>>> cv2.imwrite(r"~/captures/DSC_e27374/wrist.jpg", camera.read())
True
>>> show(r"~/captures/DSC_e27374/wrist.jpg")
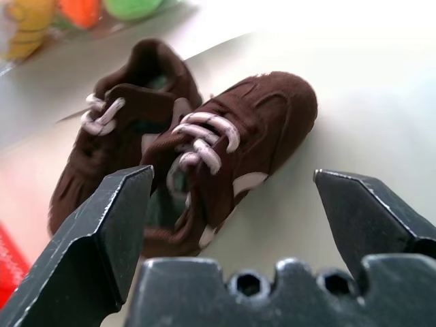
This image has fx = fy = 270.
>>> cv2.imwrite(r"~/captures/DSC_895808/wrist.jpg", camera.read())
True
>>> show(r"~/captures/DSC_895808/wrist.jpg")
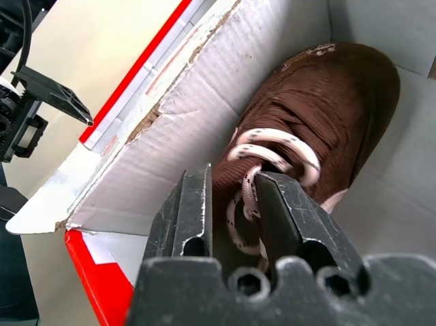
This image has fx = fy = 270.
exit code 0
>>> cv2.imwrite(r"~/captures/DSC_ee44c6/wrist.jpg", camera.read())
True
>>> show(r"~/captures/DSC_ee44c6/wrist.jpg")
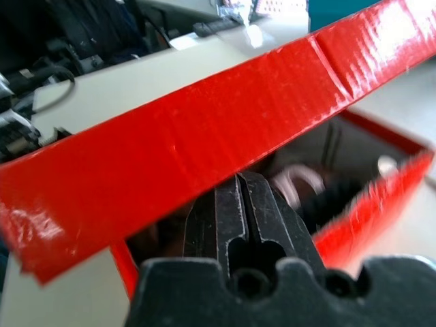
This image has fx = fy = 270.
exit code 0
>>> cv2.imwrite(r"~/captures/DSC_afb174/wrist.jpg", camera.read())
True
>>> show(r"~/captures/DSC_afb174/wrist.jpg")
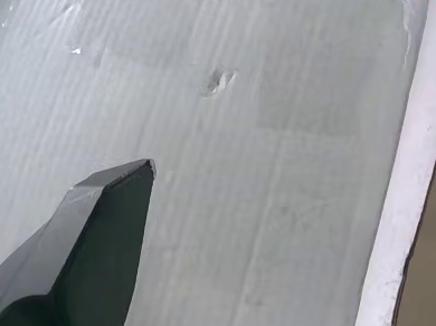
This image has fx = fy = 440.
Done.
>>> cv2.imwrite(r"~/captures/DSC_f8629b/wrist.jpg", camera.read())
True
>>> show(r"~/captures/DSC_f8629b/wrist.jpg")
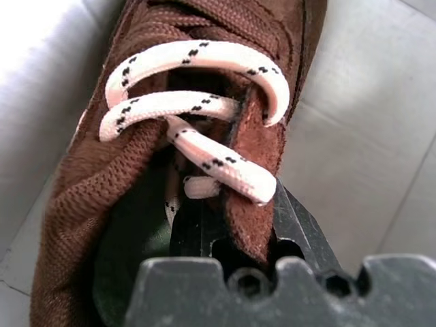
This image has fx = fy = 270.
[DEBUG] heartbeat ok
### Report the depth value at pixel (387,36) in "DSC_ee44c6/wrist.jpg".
9.6 centimetres.

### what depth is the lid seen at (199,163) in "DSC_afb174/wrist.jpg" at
12.4 centimetres.

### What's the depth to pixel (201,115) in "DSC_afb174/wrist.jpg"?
12.8 centimetres.

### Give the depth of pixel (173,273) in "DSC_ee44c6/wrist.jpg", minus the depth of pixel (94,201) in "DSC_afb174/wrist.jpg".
-2.3 centimetres.

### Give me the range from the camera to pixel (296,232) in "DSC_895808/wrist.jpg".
6.5 centimetres.

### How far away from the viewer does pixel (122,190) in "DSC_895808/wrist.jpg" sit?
18.5 centimetres.

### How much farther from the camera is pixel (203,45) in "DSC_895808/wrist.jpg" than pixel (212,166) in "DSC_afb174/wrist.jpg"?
3.2 centimetres.

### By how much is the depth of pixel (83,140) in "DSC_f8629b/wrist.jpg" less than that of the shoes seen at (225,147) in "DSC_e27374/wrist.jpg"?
7.7 centimetres.

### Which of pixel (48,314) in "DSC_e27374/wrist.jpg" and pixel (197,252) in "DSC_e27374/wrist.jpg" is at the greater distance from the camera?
Pixel (197,252) in "DSC_e27374/wrist.jpg".

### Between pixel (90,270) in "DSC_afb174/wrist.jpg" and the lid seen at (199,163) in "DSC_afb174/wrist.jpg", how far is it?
5.9 centimetres.

